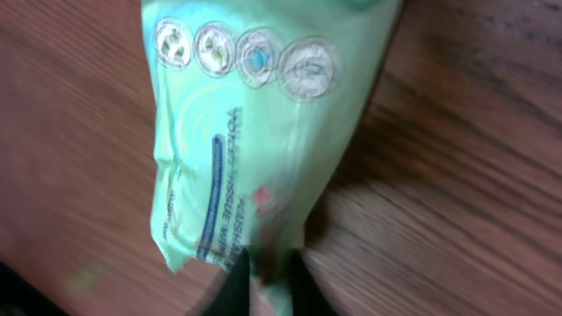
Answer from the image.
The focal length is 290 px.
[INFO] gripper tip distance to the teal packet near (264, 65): 2.5 inches
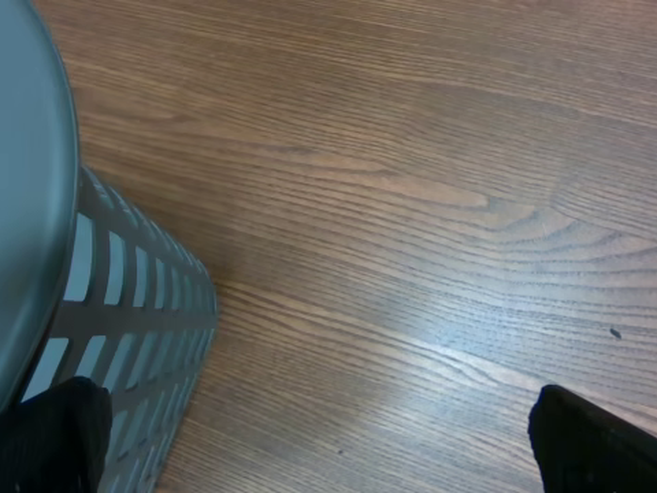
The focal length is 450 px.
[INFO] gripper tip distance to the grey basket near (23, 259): 2.5 inches
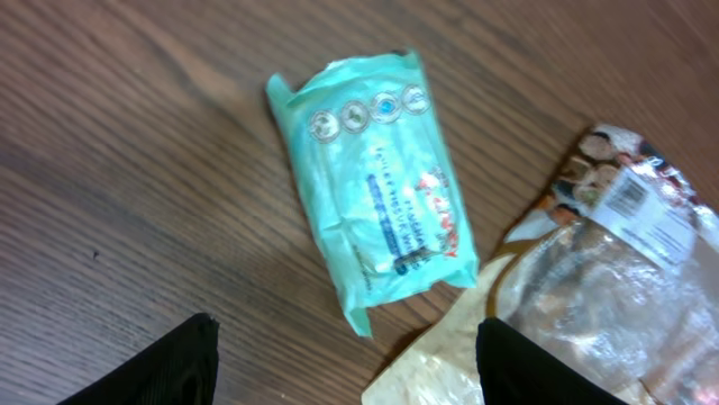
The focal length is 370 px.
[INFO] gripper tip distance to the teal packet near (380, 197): 3.2 inches
